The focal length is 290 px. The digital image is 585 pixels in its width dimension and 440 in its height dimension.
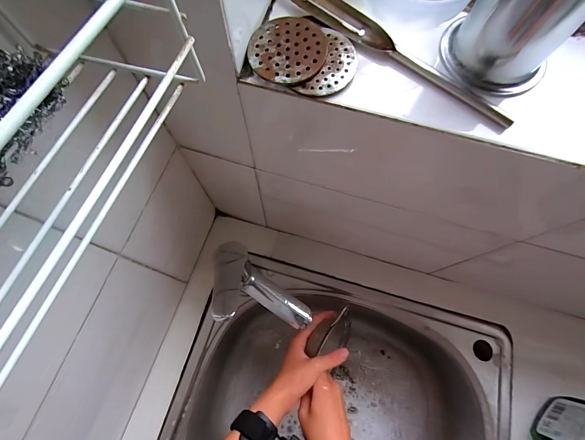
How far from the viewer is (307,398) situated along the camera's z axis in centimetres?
38.1

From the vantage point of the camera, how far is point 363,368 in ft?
1.904

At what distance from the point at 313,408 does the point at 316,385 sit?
0.083ft

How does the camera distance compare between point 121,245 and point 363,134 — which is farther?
point 363,134

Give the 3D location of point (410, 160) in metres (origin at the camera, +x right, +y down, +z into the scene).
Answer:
(0.232, -0.118, 0.567)

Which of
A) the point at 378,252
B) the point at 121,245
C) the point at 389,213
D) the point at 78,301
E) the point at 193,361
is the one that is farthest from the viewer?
the point at 389,213

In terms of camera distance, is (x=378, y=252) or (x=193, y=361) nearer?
(x=193, y=361)

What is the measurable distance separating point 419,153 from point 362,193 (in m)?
0.132

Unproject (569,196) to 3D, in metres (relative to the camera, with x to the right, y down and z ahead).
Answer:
(0.466, -0.040, 0.489)

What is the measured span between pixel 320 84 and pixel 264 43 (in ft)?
0.174

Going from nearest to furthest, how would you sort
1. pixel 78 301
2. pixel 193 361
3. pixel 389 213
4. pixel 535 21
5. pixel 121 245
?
pixel 535 21, pixel 78 301, pixel 121 245, pixel 193 361, pixel 389 213

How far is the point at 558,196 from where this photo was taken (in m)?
0.501

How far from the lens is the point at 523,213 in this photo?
1.776 ft

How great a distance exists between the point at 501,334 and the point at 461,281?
0.443 feet

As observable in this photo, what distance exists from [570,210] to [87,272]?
0.701 meters

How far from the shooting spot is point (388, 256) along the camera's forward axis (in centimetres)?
54.2

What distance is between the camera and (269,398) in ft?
1.167

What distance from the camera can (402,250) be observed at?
1.773 ft

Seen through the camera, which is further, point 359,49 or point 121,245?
point 121,245

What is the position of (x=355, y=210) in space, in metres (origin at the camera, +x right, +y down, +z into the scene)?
(0.130, -0.019, 0.598)

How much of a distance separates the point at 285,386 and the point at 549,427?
1.222 feet

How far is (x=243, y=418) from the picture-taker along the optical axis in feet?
1.106

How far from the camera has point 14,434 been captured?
23.3cm
